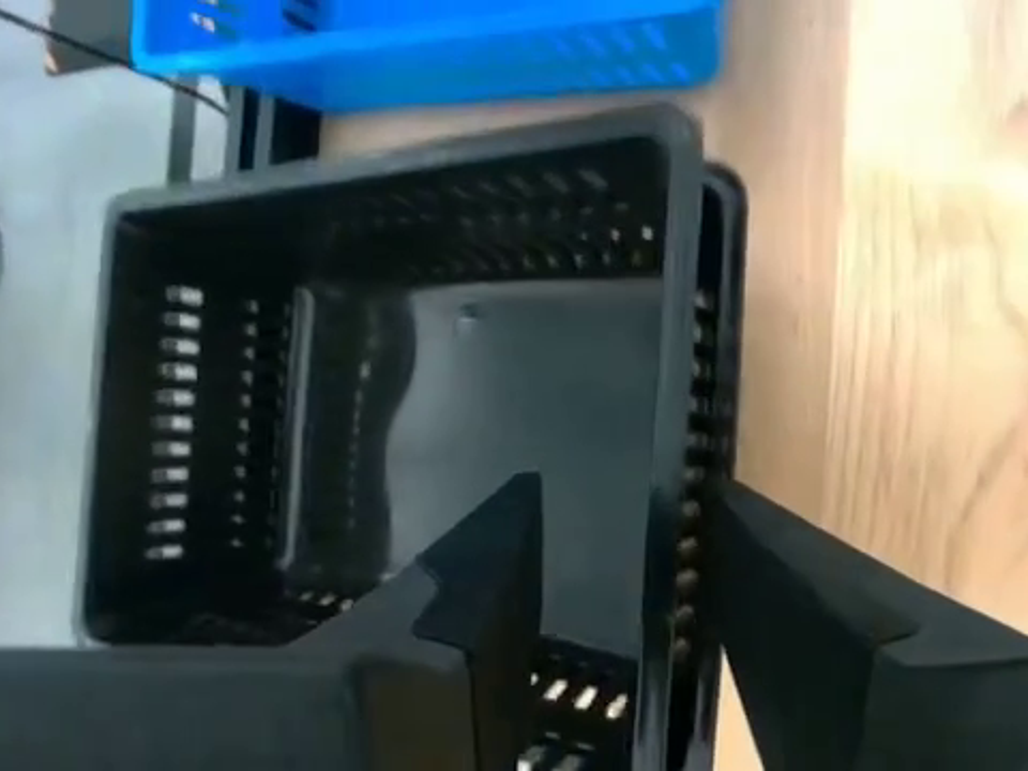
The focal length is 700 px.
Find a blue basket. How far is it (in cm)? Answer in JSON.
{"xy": [339, 54], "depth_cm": 15.6}
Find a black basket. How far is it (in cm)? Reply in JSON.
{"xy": [420, 322], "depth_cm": 19.0}
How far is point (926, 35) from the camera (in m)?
0.152
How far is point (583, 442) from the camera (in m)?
0.170
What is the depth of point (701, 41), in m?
0.146
